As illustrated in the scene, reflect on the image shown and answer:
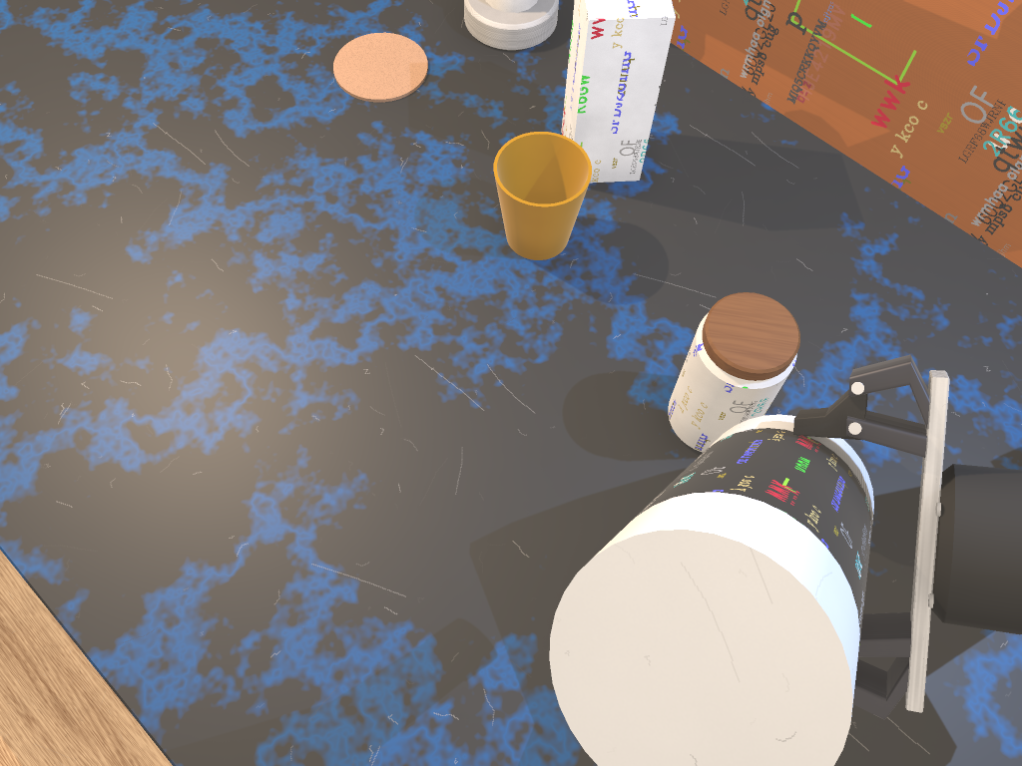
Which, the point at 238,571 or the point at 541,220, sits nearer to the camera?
the point at 238,571

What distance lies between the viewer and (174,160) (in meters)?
0.912

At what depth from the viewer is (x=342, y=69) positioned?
973 millimetres

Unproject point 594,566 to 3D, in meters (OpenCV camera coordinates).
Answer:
(0.022, 0.047, 0.231)

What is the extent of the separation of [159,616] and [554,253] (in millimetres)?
468

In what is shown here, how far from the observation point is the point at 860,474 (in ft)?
1.177

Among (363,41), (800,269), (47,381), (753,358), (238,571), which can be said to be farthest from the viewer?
(363,41)

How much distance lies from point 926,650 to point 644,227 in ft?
1.993

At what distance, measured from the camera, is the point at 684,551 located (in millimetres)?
221

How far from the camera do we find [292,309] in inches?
32.65

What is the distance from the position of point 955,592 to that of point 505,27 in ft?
2.683

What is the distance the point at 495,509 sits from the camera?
741 millimetres

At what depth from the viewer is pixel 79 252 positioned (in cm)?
85.4

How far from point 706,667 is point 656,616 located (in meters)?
0.017

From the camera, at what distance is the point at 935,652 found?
694 millimetres

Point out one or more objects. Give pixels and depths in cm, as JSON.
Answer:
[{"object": "bottle", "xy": [725, 610], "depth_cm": 21.9}, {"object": "jar", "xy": [733, 367], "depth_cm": 64.7}]

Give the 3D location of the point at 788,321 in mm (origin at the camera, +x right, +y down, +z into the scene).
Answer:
(206, -45, 664)

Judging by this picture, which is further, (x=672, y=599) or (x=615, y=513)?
(x=615, y=513)
